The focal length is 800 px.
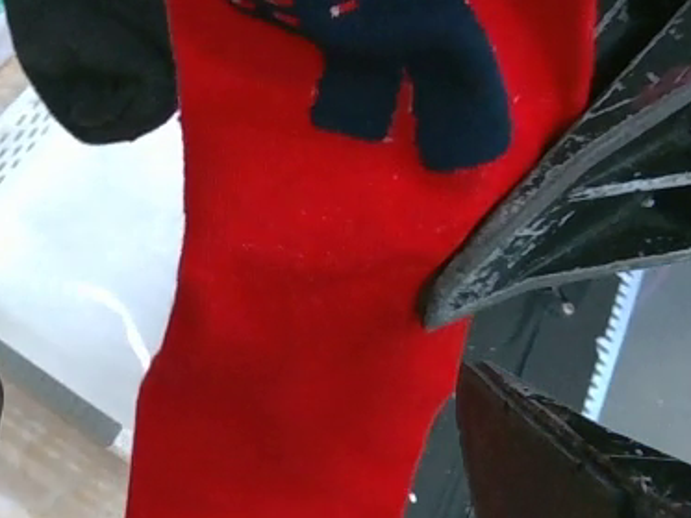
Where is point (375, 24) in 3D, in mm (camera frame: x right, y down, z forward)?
(4, -38, 132)

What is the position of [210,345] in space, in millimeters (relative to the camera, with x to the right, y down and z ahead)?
(-27, 17, 157)

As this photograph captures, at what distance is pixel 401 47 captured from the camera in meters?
0.14

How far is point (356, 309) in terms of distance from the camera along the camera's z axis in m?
0.16

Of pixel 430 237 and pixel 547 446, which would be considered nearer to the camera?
pixel 547 446

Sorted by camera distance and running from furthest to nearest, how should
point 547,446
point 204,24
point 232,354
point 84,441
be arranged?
point 84,441 > point 232,354 > point 204,24 > point 547,446

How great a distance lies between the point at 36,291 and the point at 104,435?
129 millimetres

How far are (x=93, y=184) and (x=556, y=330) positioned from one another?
1.139ft

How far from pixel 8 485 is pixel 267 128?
0.35 m

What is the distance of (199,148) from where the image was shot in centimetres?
14.4

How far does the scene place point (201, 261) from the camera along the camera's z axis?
0.15m

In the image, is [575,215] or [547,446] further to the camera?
[575,215]

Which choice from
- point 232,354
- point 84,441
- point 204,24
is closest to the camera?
point 204,24

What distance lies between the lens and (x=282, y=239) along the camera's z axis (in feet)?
0.48

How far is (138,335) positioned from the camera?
47.0 centimetres

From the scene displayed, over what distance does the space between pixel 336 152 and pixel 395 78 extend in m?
0.02

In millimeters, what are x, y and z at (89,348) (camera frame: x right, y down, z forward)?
(-151, 53, 453)

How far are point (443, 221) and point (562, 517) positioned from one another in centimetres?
5.9

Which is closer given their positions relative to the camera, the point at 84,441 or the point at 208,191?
the point at 208,191

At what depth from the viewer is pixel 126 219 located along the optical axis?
0.49 m

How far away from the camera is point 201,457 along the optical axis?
179 mm

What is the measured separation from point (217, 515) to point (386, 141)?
10.0 cm

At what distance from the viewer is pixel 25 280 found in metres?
0.45
